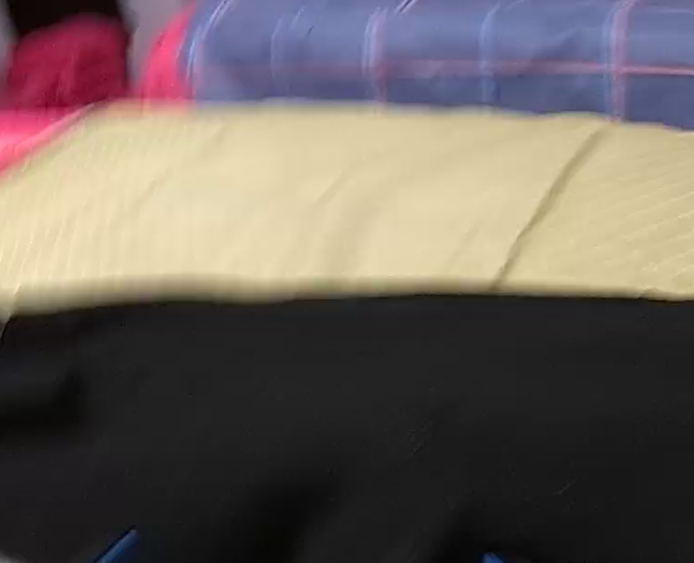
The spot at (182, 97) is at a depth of 44.6 in.
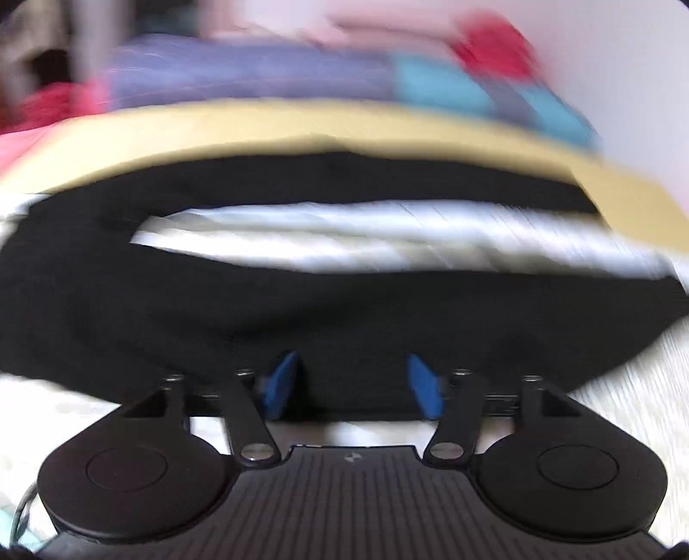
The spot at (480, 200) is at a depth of 11.5 in.
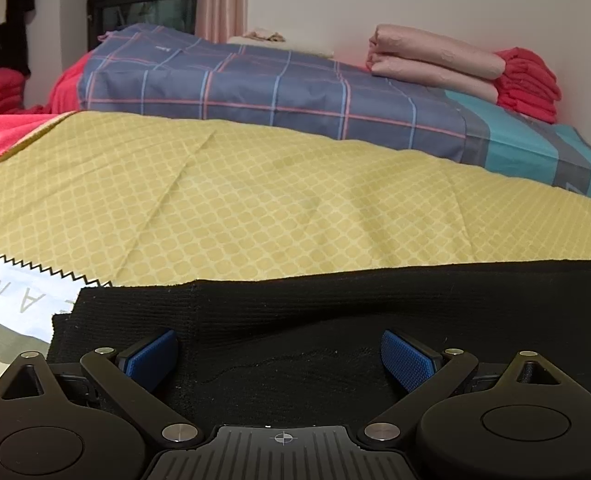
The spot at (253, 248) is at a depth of 9.0 in.
